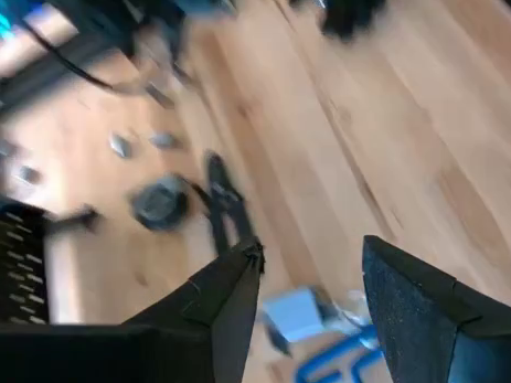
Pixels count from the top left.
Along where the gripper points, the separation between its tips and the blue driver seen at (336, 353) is 168mm.
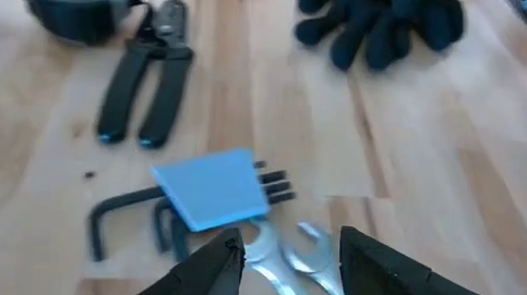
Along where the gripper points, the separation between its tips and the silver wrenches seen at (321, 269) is 64mm.
